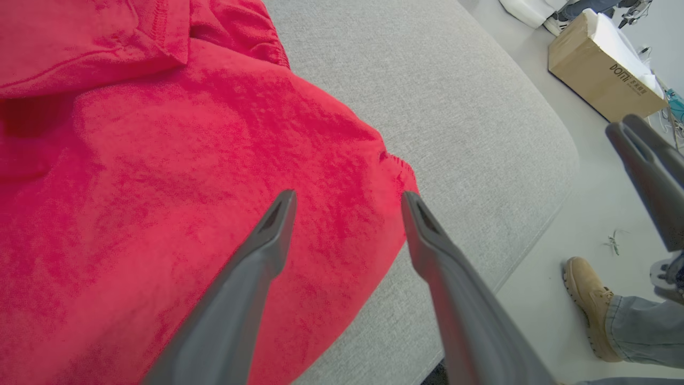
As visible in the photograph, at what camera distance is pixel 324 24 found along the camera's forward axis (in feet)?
0.872

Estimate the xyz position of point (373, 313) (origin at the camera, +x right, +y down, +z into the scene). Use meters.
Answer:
(0.022, 0.086, 0.173)

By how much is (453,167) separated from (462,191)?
2.5cm

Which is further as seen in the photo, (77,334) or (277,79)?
(277,79)

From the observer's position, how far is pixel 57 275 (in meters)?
0.103

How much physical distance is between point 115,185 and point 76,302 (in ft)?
0.168

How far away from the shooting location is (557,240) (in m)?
0.836

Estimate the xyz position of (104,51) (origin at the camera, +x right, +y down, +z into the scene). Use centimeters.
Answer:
(-10.9, -6.1, 11.5)

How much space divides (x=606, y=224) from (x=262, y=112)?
1402mm

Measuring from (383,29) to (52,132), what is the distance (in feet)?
1.021

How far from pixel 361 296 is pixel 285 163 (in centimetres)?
8.9

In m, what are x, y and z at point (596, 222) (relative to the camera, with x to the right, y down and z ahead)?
(0.991, 0.149, 0.969)

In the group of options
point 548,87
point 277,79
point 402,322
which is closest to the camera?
point 277,79

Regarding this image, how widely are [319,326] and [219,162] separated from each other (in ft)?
0.337

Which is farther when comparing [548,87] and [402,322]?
[548,87]

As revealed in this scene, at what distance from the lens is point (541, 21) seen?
163.7cm

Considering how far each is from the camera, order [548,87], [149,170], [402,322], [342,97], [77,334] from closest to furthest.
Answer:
[77,334], [149,170], [402,322], [342,97], [548,87]

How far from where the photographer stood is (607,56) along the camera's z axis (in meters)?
1.232

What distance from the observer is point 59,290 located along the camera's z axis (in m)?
0.101

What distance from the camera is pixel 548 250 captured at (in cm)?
79.9

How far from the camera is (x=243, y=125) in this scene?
14.9cm

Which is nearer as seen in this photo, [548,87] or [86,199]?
[86,199]

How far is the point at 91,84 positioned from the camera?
11.8 centimetres
